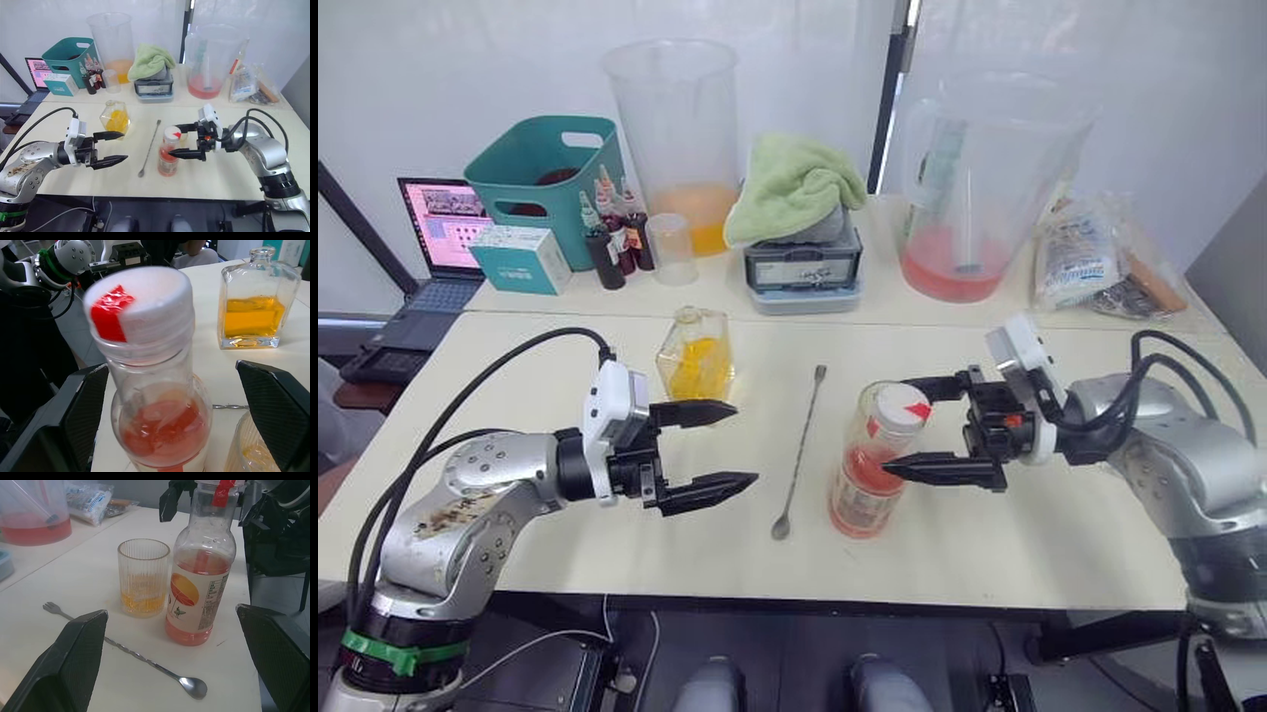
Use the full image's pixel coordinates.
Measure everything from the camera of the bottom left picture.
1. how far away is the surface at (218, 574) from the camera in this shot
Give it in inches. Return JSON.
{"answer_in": 7.2}
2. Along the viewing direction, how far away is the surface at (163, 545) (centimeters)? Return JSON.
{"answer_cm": 26.4}
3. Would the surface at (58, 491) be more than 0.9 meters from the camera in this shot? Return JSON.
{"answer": false}
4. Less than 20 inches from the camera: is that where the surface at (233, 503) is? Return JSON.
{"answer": true}
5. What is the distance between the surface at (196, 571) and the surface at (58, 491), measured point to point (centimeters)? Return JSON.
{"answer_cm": 42.0}
